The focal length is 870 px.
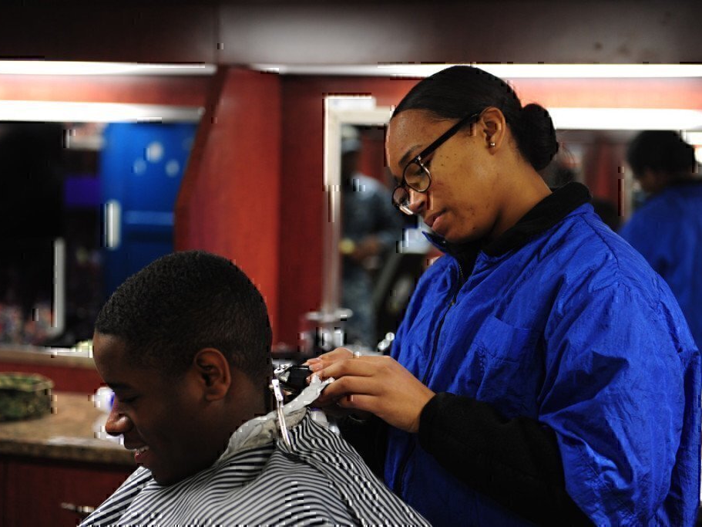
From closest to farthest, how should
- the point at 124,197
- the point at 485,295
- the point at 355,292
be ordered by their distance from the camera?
the point at 485,295, the point at 355,292, the point at 124,197

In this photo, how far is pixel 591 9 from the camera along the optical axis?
2946 millimetres

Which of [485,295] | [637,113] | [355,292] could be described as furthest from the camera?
[355,292]

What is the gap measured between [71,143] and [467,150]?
3.78 m

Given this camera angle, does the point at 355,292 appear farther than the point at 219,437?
Yes

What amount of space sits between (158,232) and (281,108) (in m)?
1.57

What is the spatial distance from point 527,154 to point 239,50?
1.96 metres

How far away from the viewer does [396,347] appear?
74.7 inches

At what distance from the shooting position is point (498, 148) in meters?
1.61

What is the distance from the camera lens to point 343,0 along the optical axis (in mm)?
3190

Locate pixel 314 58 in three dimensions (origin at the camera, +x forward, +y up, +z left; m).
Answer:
(3.30, 0.78, 0.14)

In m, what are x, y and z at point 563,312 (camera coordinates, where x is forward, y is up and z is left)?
(1.41, -0.08, -0.35)

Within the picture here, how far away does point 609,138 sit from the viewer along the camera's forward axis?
3.47 metres

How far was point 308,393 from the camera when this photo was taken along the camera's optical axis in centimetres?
150

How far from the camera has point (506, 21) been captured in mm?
3022

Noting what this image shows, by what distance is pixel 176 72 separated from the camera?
3.75 meters

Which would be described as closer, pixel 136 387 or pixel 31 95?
pixel 136 387

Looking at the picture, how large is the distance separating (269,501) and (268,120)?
2.57m

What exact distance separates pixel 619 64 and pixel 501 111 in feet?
5.12

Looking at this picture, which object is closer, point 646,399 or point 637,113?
point 646,399

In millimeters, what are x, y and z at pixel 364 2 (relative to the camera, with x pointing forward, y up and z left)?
(3172, 952, -48)

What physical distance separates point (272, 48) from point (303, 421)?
2116mm

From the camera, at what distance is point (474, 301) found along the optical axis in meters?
1.59
